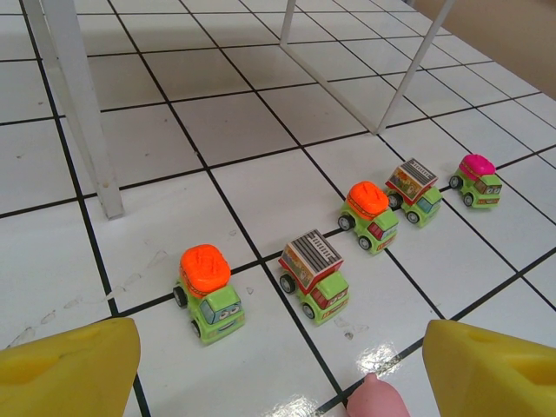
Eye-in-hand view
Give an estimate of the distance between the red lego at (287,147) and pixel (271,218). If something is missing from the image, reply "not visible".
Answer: not visible
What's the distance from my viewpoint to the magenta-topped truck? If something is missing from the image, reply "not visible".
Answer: 0.326 meters
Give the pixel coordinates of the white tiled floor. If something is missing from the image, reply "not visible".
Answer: (217,121)
